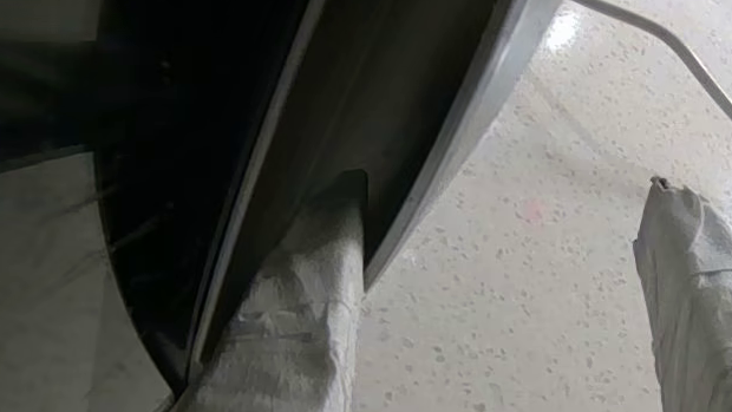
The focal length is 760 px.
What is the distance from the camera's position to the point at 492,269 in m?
0.333

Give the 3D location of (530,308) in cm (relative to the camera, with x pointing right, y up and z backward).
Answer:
(7.3, -4.6, -32.8)

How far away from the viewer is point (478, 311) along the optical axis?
1.035ft

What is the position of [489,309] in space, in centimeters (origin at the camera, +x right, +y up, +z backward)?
(5.3, -4.5, -31.9)

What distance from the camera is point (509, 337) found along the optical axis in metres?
0.314

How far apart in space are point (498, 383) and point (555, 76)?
8.09 inches

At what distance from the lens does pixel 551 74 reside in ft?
1.413

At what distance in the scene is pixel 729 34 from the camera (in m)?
0.532

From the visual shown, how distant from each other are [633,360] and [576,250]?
0.059m

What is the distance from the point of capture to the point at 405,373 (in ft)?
0.938

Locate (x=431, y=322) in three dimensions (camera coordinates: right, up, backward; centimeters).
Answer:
(2.7, -4.7, -30.4)

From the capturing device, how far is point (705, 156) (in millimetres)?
441

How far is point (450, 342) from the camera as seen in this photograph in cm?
30.1

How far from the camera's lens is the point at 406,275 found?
31.3cm

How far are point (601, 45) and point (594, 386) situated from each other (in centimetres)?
23.7
